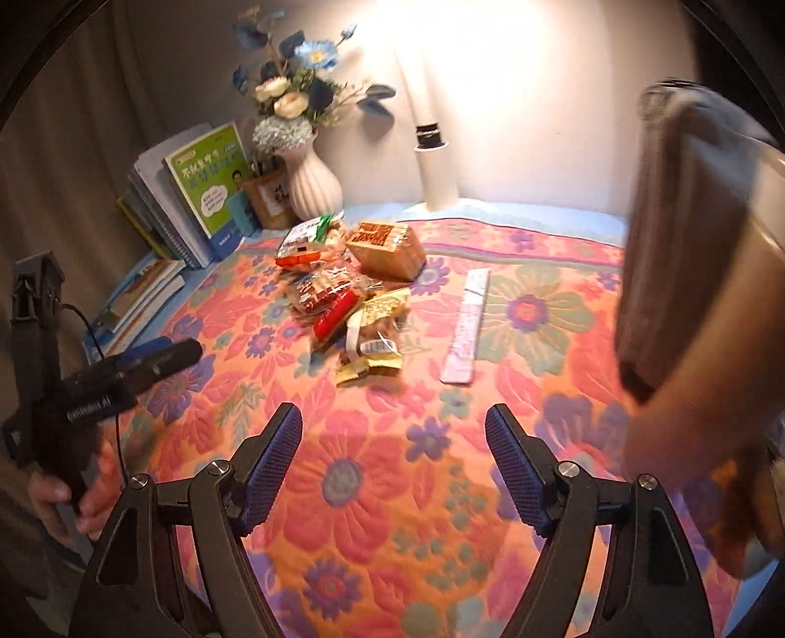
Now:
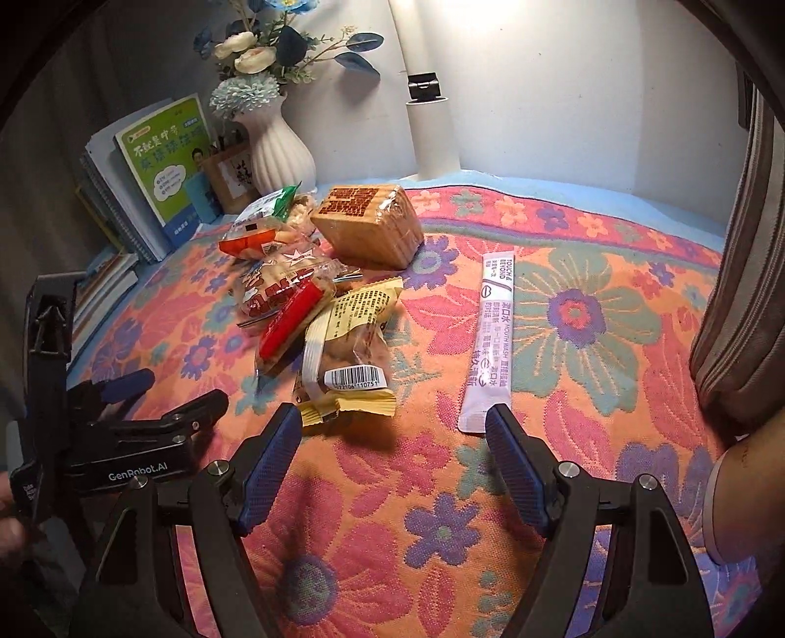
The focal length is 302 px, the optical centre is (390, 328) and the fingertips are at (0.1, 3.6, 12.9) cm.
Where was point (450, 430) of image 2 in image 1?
[435, 381]
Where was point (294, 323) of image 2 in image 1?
[339, 317]
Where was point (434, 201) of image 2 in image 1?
[434, 230]
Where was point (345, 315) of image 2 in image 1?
[372, 311]
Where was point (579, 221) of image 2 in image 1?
[544, 243]
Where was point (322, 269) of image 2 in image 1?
[356, 281]
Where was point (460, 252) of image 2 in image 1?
[452, 269]
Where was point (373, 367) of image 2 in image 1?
[389, 341]
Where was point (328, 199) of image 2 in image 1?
[358, 230]
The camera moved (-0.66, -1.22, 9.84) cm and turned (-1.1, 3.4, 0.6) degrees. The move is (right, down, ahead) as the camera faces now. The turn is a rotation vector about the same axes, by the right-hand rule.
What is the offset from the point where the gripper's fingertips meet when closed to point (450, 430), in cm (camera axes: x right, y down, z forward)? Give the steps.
Match in image 1: (435, 381)
Lens distortion: small
Without the rotation = (435, 381) rotated by (1.1, -3.4, -0.6) degrees = (417, 374)
Disparity in y = 374 - 430 = -56 px
Pixels from centre = 374 - 328 = 46 px
Depth = (focal length * move down - pixels from centre * move ahead) / disparity = (302 * (-1.22) - 46 * 9.84) / (-56) = (-368.44 - 452.64) / (-56) = -821.08 / (-56) = 14.7 cm
Right of the camera ~ 3.1 cm
Down from the camera ~ 5.3 cm
From the fingertips = (right, down, depth) - fingertips = (3.1, 5.3, 14.7) - (0.1, 3.6, 12.9) = (3.0, 1.7, 1.8) cm
Between the fingers? no
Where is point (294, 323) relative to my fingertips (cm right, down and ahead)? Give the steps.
Match in image 1: (339, 317)
Lens distortion: too large to triangulate
Estimated depth ~ 16.4 cm
Right of the camera ~ -5.4 cm
Down from the camera ~ -0.2 cm
From the fingertips = (right, down, depth) - fingertips = (-5.4, -0.2, 16.4) - (0.1, 3.6, 12.9) = (-5.5, -3.8, 3.5) cm
Between the fingers? no
